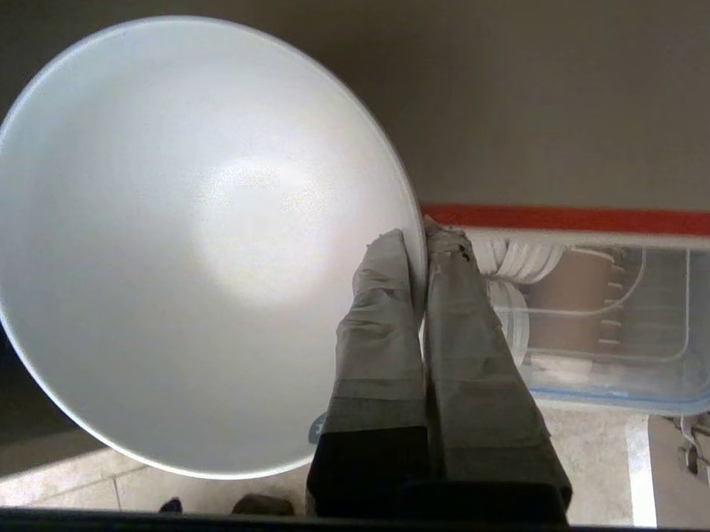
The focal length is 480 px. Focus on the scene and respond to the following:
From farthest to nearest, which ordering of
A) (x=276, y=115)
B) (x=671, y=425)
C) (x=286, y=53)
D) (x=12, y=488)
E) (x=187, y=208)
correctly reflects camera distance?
(x=12, y=488) → (x=671, y=425) → (x=187, y=208) → (x=276, y=115) → (x=286, y=53)

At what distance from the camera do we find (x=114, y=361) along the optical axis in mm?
146

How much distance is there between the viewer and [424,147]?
0.629ft

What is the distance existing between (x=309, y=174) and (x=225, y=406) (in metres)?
0.08

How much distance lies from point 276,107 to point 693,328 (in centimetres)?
33.3

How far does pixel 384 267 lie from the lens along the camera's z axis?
10.8cm

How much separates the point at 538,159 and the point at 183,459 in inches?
6.24

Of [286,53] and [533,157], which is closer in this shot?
[286,53]

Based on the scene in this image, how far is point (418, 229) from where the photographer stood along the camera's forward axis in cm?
10.9

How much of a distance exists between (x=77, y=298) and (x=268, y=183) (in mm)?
67

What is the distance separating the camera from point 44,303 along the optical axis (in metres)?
0.14

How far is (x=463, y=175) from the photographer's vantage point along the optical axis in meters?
0.19

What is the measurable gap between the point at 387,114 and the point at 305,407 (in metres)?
0.12

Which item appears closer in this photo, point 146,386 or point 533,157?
point 146,386

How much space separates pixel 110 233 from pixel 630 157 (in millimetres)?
182

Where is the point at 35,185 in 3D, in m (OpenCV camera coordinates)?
(-0.088, -0.022, 0.133)

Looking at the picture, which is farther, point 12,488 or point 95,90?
point 12,488

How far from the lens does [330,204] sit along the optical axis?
0.501 ft

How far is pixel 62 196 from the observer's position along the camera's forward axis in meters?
0.14

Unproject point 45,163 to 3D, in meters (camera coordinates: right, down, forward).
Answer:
(-0.084, -0.028, 0.132)

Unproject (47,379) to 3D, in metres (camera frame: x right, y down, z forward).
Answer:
(-0.085, 0.032, 0.135)

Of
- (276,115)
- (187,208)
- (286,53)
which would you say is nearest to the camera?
(286,53)

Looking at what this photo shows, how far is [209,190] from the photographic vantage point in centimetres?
16.1
